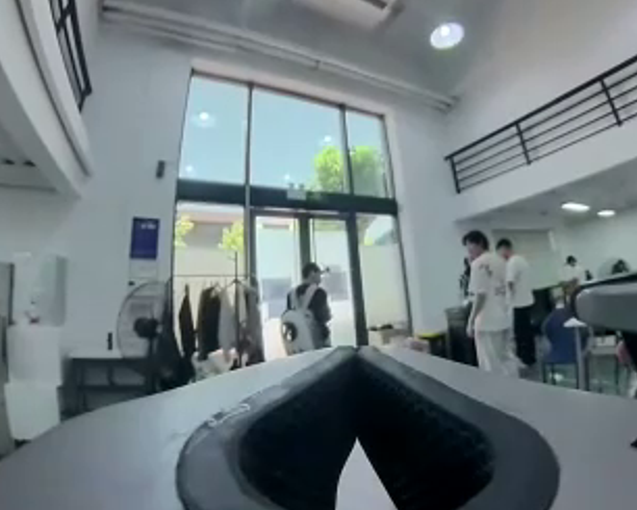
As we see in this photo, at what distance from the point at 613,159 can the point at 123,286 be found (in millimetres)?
5313

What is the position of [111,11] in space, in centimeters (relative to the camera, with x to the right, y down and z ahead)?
(-219.6, -235.8, 229.6)

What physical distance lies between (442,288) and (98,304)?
419.6cm

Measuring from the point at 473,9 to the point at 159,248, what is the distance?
5087 millimetres

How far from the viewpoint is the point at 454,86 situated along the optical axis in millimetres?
4362

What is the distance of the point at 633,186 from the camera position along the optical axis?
3.04 metres

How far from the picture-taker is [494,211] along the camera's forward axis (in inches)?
169.55

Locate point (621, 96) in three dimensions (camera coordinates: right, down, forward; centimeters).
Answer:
(339.4, -162.4, 229.5)

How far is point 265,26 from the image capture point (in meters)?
3.12

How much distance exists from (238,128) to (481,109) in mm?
3545

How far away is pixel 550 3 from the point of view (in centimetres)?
261.8

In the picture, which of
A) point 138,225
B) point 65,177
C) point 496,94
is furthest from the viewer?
point 496,94

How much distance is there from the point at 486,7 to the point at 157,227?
5151 mm

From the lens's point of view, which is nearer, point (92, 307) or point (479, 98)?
point (92, 307)

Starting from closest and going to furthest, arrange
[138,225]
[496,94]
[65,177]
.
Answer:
[65,177] < [138,225] < [496,94]

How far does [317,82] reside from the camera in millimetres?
3716

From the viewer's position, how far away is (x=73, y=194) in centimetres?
245.1

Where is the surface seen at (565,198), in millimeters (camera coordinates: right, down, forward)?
(3514, -681, 3669)

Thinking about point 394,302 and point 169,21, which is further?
point 394,302

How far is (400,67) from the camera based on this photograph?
13.502ft

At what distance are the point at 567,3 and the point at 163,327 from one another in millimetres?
5932

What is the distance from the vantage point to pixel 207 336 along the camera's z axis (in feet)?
9.68

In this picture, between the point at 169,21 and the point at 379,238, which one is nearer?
the point at 169,21
